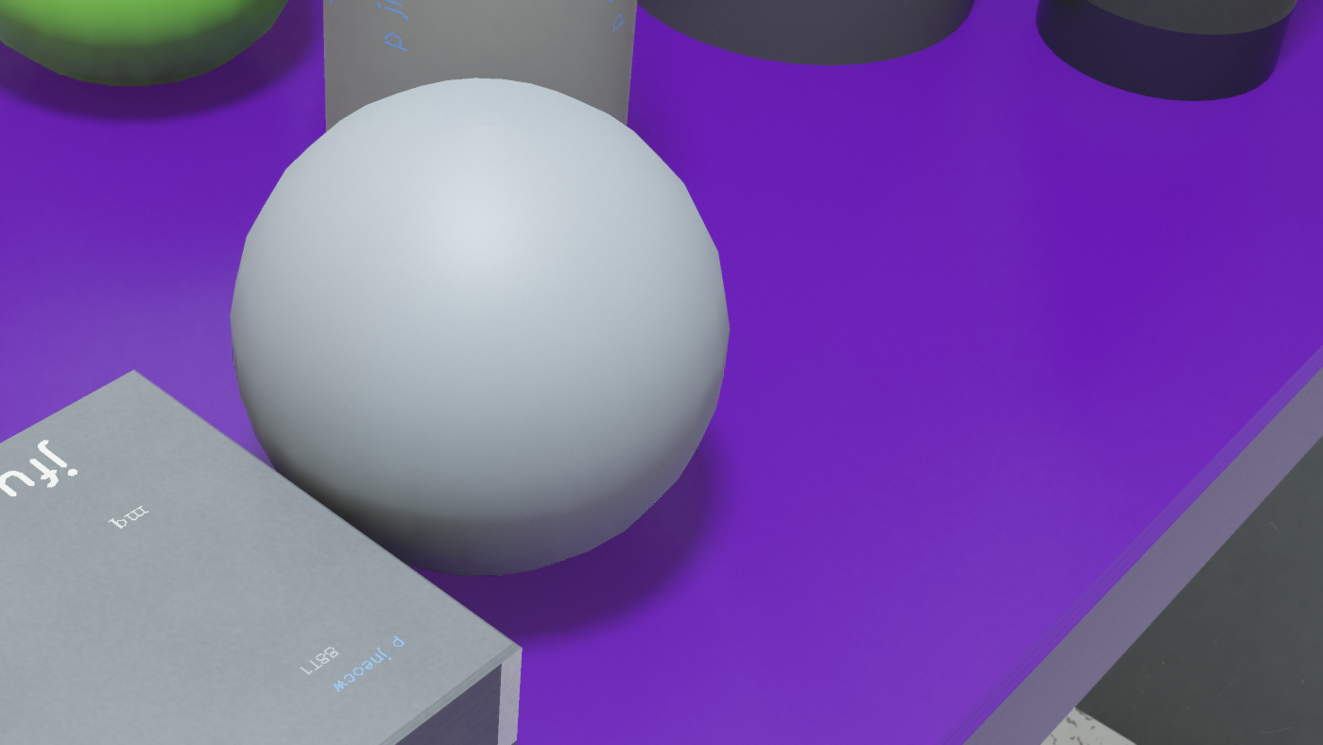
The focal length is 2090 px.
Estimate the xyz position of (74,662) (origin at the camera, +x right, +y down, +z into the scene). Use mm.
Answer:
(-67, 33, 239)

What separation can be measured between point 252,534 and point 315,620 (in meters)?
0.017

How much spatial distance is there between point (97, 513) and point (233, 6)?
12.9 cm

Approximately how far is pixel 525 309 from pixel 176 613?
0.179 feet

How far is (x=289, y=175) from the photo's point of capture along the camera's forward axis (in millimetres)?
270

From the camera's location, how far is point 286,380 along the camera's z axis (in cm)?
25.9

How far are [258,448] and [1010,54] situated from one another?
18.4 cm

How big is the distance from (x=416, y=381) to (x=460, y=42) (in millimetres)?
66

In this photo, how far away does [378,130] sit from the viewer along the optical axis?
0.864 feet

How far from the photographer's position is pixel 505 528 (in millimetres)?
262

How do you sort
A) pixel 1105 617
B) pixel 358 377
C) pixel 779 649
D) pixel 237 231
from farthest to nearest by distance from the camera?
1. pixel 237 231
2. pixel 1105 617
3. pixel 779 649
4. pixel 358 377

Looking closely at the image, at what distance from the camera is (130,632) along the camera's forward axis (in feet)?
0.799

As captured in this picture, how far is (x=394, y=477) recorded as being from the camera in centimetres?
25.7

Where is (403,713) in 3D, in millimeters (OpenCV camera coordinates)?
(-29, 39, 237)

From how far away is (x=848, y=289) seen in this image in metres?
0.352

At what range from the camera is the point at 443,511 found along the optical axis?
0.850 ft

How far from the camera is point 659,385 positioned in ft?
0.856

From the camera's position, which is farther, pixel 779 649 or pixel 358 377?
pixel 779 649

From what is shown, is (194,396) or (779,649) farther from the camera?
(194,396)

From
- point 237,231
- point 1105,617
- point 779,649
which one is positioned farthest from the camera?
point 237,231

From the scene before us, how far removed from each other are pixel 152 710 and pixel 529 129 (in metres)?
0.084

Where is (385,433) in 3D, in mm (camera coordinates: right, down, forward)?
(-34, 7, 254)
